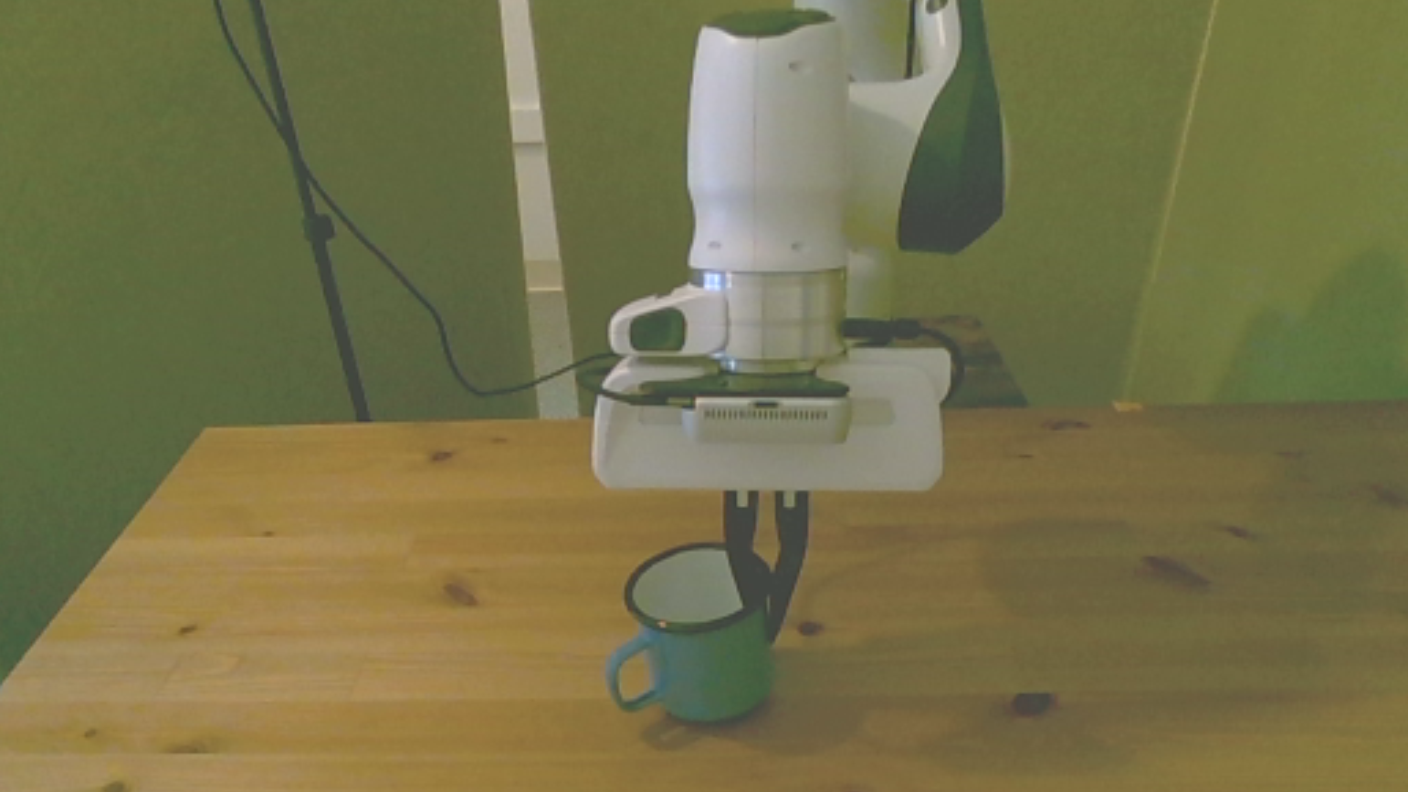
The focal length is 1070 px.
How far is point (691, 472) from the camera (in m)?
0.609
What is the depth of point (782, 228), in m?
0.545
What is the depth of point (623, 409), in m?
0.600
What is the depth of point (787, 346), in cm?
56.1
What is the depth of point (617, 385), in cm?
59.1
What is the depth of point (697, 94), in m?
0.546
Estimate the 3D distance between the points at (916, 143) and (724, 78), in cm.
12.4
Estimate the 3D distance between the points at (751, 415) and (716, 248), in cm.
9.6
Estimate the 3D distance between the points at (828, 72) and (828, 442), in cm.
19.3
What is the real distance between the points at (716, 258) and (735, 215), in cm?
2.5
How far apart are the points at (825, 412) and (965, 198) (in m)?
0.142
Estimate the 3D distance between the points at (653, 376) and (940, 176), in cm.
19.3
